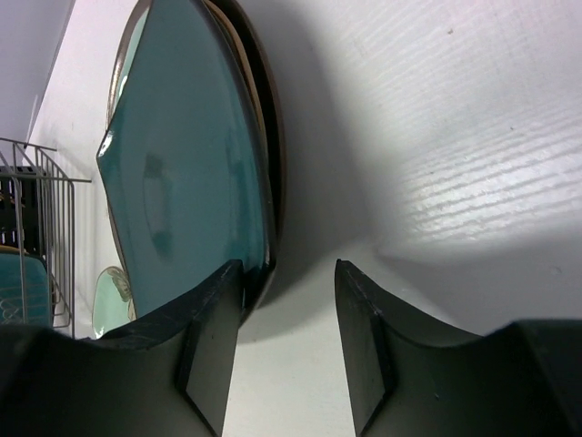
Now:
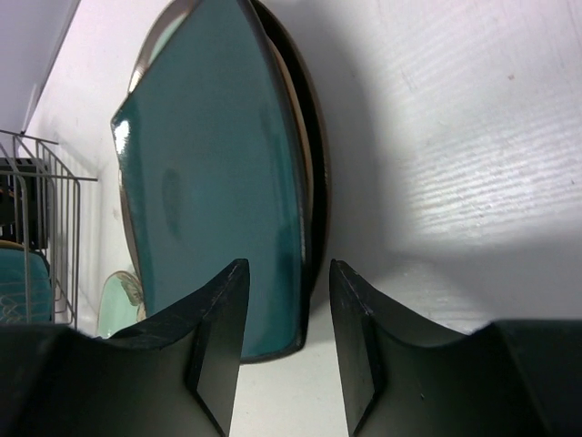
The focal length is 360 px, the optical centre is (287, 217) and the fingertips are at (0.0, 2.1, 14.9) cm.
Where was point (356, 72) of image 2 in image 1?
[314, 45]
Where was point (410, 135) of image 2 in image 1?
[365, 100]
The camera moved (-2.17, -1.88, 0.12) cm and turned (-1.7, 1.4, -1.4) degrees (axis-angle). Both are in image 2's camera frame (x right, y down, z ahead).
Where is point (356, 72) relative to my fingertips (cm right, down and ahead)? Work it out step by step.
Same point in image 1: (314, 45)
Lens distortion: small
Without the rotation = (314, 45) rotated by (1.7, -1.4, 1.4) degrees = (310, 33)
Disparity in x = 310 - 356 = -46 px
Pixels from centre = 310 - 287 = 23 px
Depth = (focal length * move right - pixels from centre * move ahead) / disparity = (360 * (-2.17) - 23 * 0.12) / (-46) = (-781.2 - 2.76) / (-46) = -783.96 / (-46) = 17.0 cm
Right of the camera = (x - centre x) * depth / focal length = (356 - 287) * 17.0 / 360 = 3.3 cm
Down from the camera = (y - centre y) * depth / focal length = (72 - 217) * 17.0 / 360 = -6.8 cm
From the fingertips = (right, down, depth) - fingertips = (3.3, -6.8, 17.0) - (0.0, 2.1, 14.9) = (3.3, -8.9, 2.1) cm
Between the fingers? no
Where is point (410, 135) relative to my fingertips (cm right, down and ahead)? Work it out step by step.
Same point in image 1: (365, 100)
Lens distortion: small
Without the rotation = (365, 100) rotated by (1.7, -1.4, 1.4) degrees = (360, 91)
Disparity in x = 360 - 410 = -50 px
Pixels from centre = 360 - 287 = 73 px
Depth = (focal length * move right - pixels from centre * move ahead) / disparity = (360 * (-2.17) - 73 * 0.12) / (-50) = (-781.2 - 8.76) / (-50) = -789.96 / (-50) = 15.8 cm
Right of the camera = (x - centre x) * depth / focal length = (410 - 287) * 15.8 / 360 = 5.4 cm
Down from the camera = (y - centre y) * depth / focal length = (135 - 217) * 15.8 / 360 = -3.6 cm
From the fingertips = (right, down, depth) - fingertips = (5.4, -3.6, 15.8) - (0.0, 2.1, 14.9) = (5.4, -5.7, 0.9) cm
Between the fingers? no
